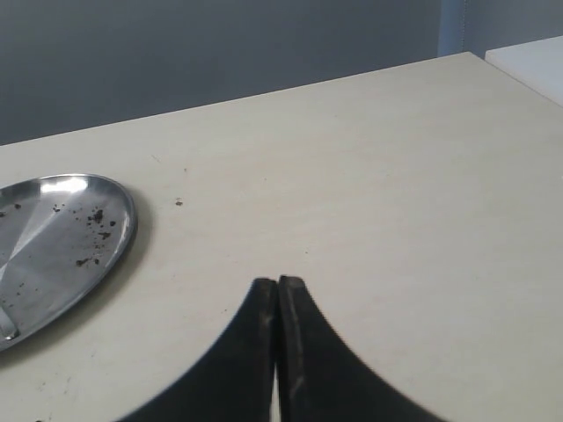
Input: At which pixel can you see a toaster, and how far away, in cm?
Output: not visible
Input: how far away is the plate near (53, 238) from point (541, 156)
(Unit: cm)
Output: approximately 50.0 cm
